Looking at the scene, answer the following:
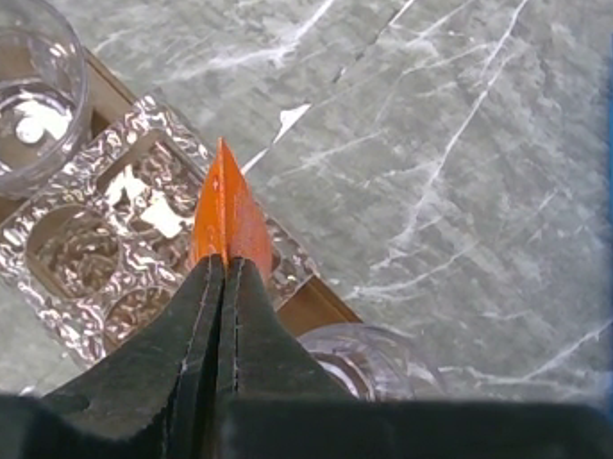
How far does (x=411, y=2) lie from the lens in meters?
0.424

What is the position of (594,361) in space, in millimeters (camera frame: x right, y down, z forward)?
(162, 74, 414)

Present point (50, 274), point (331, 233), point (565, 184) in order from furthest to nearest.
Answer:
point (565, 184) > point (331, 233) > point (50, 274)

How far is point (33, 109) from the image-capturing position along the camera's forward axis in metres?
0.348

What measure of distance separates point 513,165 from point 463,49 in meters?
0.076

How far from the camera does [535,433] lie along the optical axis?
34mm

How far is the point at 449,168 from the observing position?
0.414 m

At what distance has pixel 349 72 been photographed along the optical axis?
412mm

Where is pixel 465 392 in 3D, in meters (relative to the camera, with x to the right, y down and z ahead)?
(0.087, 0.089, 0.400)

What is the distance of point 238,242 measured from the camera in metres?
0.147

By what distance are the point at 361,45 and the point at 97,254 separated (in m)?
0.218

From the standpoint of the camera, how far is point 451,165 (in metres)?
0.415

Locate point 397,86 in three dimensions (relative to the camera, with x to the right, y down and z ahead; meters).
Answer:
(0.053, -0.085, 0.416)

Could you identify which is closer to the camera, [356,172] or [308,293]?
[308,293]

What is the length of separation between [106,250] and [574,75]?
30.7 centimetres

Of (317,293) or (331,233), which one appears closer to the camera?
(317,293)

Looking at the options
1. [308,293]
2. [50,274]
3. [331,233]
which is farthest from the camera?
[331,233]

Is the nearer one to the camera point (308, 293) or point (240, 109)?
point (308, 293)

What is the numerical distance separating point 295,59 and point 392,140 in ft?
0.240

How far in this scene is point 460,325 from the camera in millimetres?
404

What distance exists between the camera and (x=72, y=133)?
27.3 cm

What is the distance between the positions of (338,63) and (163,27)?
10.4 cm

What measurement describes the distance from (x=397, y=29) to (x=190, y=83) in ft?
0.422
